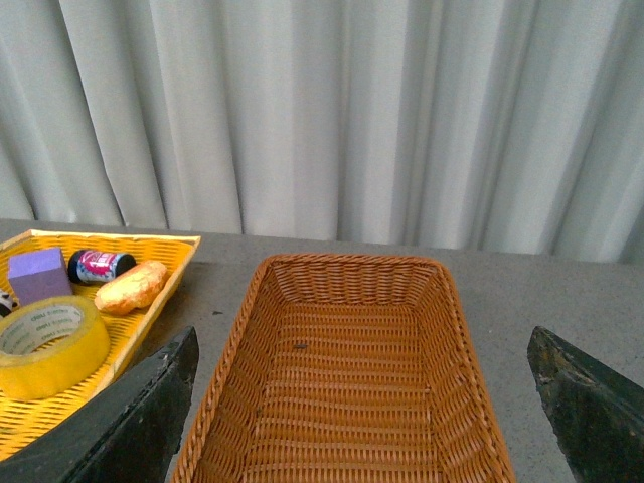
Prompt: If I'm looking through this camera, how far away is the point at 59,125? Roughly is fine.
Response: 25 inches

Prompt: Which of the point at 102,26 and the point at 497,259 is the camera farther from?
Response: the point at 497,259

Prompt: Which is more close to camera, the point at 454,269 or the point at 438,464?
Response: the point at 438,464

